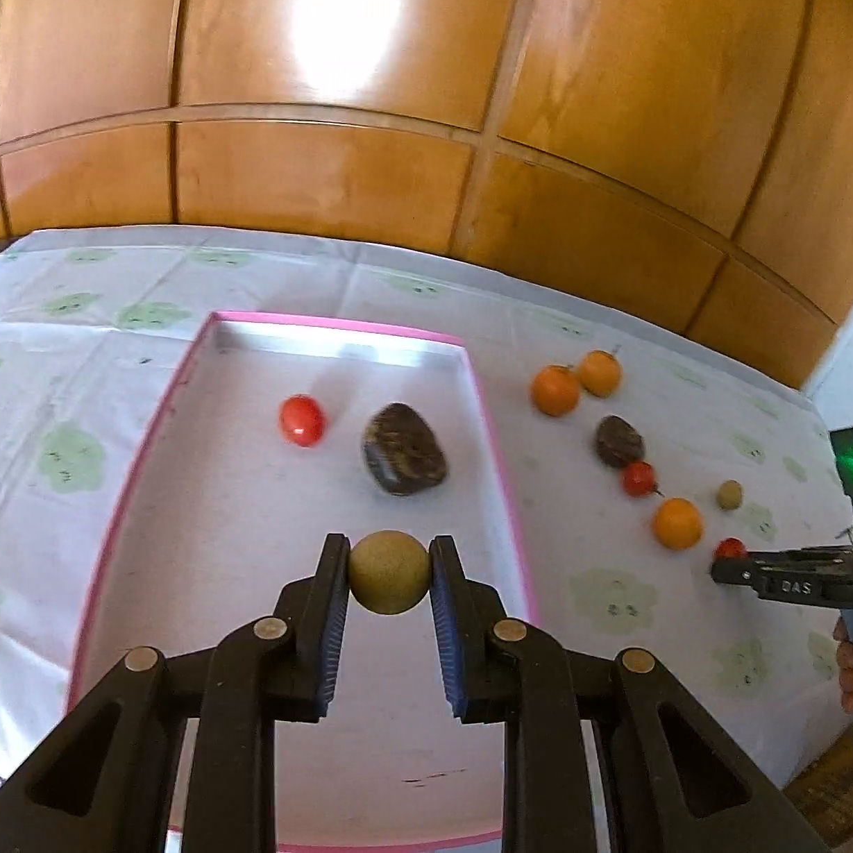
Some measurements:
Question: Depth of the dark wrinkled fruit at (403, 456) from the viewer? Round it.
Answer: The camera is 22 centimetres from the dark wrinkled fruit at (403, 456).

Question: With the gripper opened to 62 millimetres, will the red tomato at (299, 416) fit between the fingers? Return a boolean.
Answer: True

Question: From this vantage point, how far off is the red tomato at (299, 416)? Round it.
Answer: I'd estimate 23 centimetres.

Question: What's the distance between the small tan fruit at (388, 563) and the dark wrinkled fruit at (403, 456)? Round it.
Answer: I get 12 centimetres.

